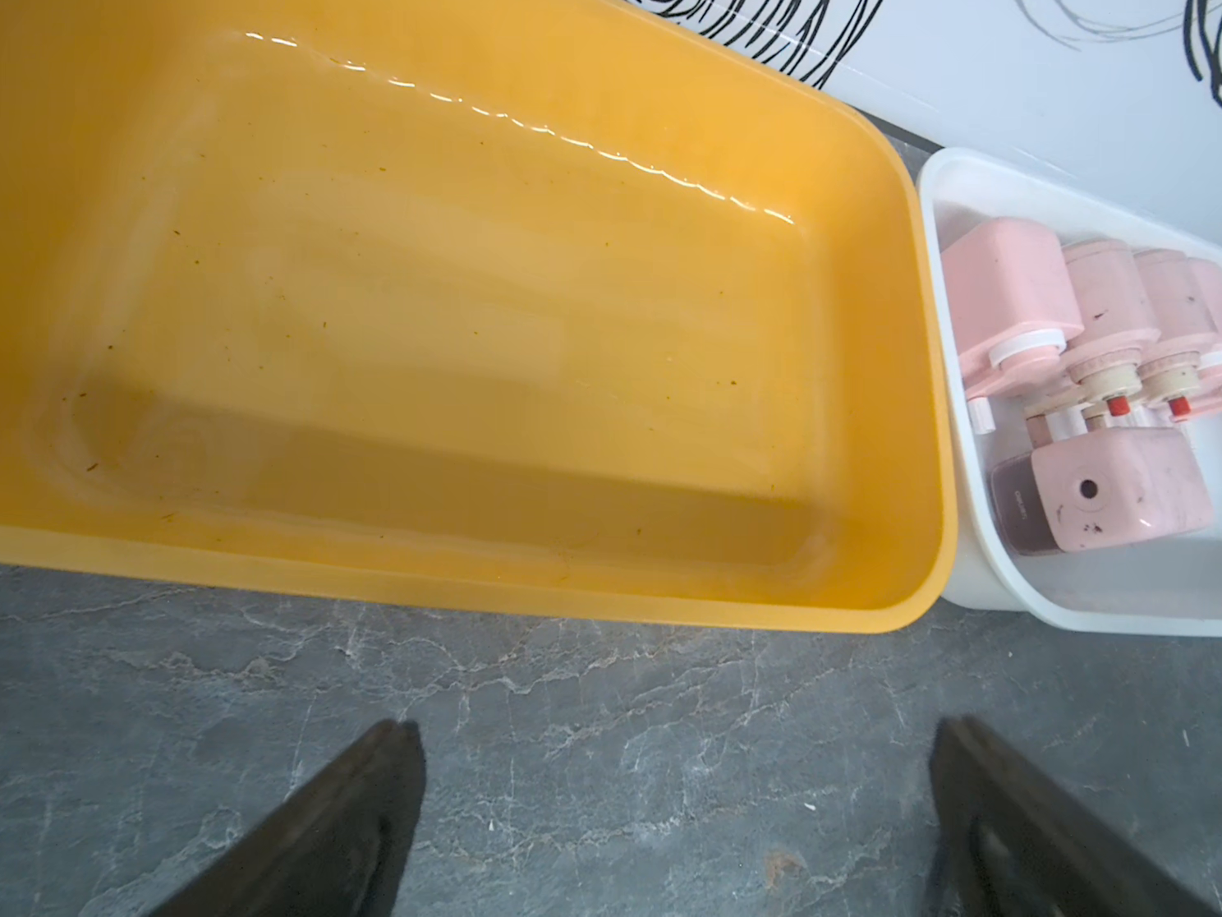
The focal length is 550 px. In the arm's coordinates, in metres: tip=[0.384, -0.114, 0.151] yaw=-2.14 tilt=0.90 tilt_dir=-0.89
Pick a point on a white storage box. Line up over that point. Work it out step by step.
White storage box: pixel (1171, 624)
Going straight down, the gripper lands at: (541, 692)
Error right in the picture ≈ 0.279 m
Error up in the picture ≈ 0.026 m
Picture right, in the arm's axes = (cos(yaw), sin(yaw)) = (cos(-2.14), sin(-2.14)) = (-0.539, -0.842)
Picture up, in the arm's axes = (-sin(yaw), cos(yaw)) = (0.842, -0.539)
Move = error right × picture right + error up × picture up = 0.279 × (-0.539, -0.842) + 0.026 × (0.842, -0.539) = (-0.128, -0.249) m
Target = tip + move = (0.384, -0.114) + (-0.128, -0.249) = (0.256, -0.363) m
Length of the move = √((-0.128)² + (-0.249)²) = 0.280 m
Already lined up (within 0.02 m)? 0.280 ≥ 0.02, so no
